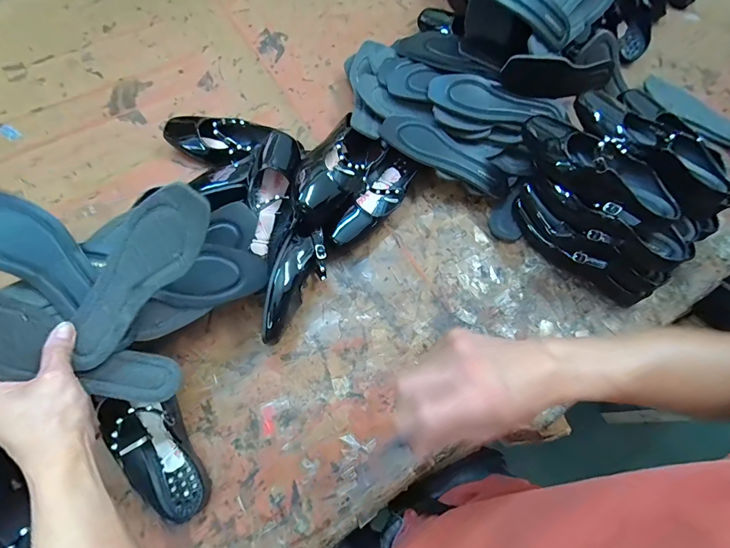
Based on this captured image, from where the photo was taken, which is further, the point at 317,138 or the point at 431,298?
the point at 317,138

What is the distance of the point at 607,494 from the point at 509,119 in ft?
1.689

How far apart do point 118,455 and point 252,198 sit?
350 millimetres

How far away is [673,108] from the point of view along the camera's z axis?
2.226 ft

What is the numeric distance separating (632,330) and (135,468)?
68.7cm

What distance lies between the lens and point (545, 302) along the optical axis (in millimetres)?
536

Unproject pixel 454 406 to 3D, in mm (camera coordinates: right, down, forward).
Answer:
(63, 93, 254)

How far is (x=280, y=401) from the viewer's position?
48.0 cm

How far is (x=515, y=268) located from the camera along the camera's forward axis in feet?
1.846

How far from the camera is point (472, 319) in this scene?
521 mm

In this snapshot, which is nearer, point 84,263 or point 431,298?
point 84,263

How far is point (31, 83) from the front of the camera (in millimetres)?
670

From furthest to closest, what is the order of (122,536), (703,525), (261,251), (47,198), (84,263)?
(47,198) > (261,251) > (84,263) > (122,536) > (703,525)

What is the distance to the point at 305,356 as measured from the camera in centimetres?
50.3

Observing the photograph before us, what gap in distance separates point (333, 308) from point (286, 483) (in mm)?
230

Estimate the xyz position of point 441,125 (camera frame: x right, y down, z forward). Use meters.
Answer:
(0.123, -0.238, 0.581)

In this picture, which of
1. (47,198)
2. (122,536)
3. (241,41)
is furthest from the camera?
(241,41)

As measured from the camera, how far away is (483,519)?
384mm

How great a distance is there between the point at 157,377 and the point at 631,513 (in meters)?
0.452

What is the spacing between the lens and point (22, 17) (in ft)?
2.356

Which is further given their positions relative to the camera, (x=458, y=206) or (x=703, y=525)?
(x=458, y=206)

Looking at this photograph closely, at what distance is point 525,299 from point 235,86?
0.645 meters

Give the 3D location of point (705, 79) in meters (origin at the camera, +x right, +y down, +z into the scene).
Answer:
(0.702, -0.401, 0.748)
